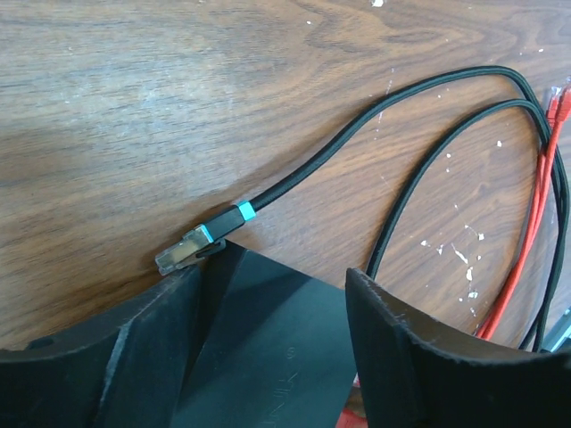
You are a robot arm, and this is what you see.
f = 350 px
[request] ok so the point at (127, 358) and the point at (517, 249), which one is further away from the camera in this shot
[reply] The point at (517, 249).
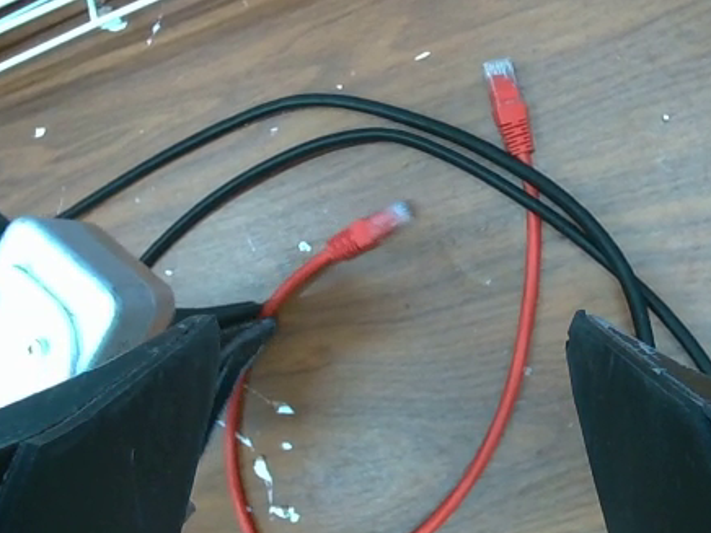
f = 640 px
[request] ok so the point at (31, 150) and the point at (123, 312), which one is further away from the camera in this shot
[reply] The point at (31, 150).
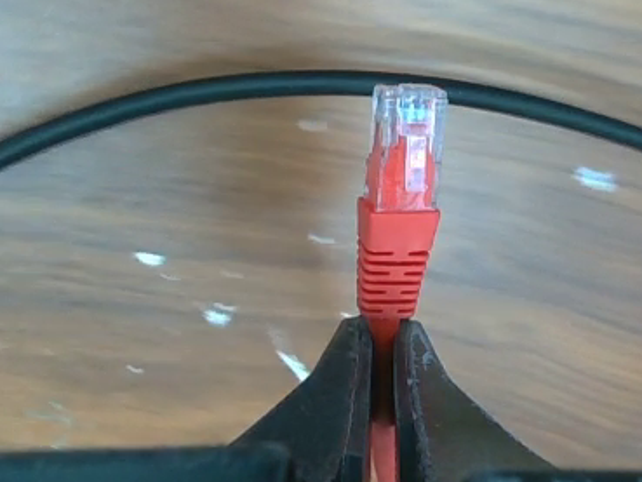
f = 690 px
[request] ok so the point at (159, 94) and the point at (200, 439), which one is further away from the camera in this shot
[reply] The point at (200, 439).
